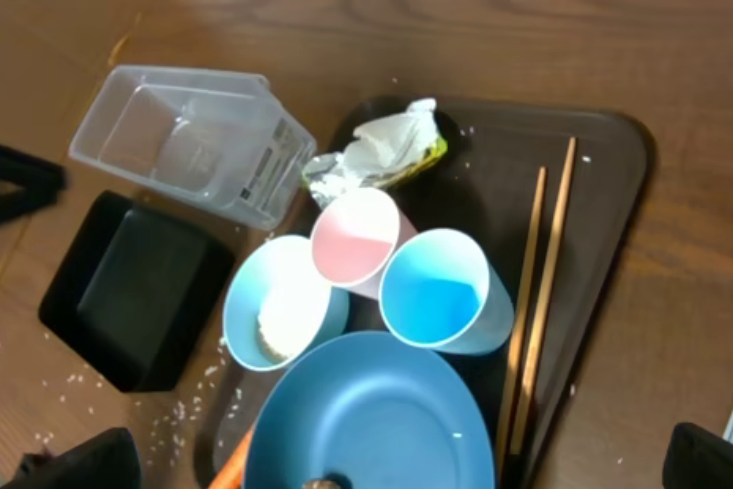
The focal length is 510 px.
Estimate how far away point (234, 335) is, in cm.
45.7
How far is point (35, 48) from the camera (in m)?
0.80
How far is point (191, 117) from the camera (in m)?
0.69
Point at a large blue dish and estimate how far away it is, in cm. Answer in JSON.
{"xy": [369, 423], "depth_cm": 40.1}
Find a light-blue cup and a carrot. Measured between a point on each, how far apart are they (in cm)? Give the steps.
Light-blue cup: at (443, 297), depth ≈ 37.0 cm
Carrot: at (226, 483), depth ≈ 42.1 cm
Difference across the image ≈ 23.5 cm
Depth difference = 42.1 − 37.0 = 5.1 cm
Distance = √(difference across the image² + depth difference²) = √(23.5² + 5.1²) = 24.0 cm
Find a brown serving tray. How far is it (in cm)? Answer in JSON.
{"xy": [470, 194], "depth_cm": 42.8}
